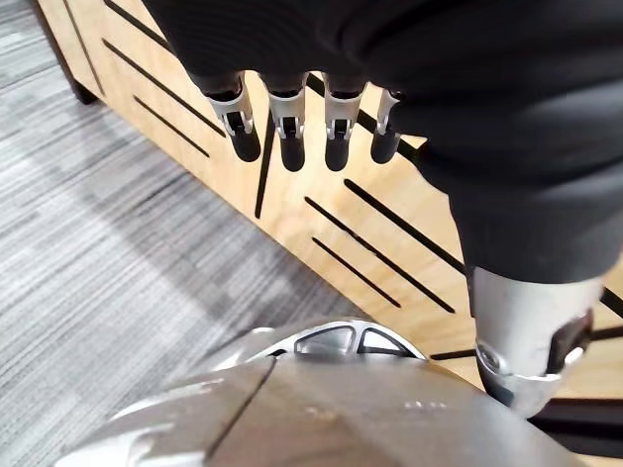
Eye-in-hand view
What depth would a depth sensor at the camera report for point (x=418, y=88)?
~5.8 cm
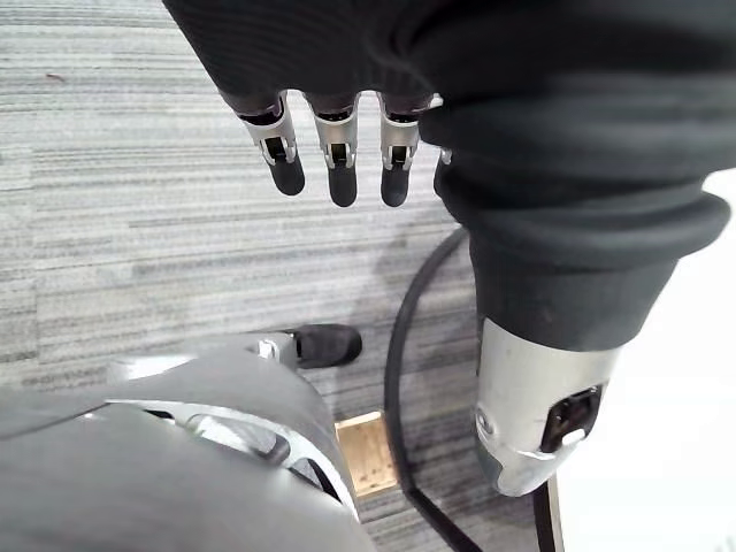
What depth would a depth sensor at the camera report for point (x=305, y=243)?
~57.1 cm
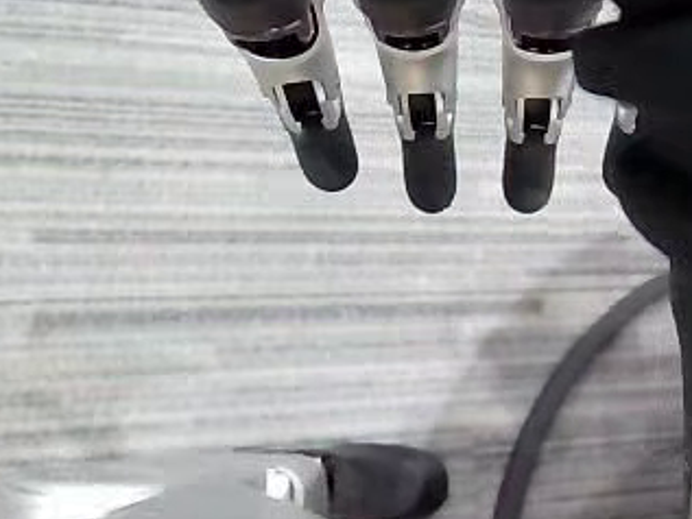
What depth would a depth sensor at the camera report for point (x=180, y=68)?
~66.1 cm
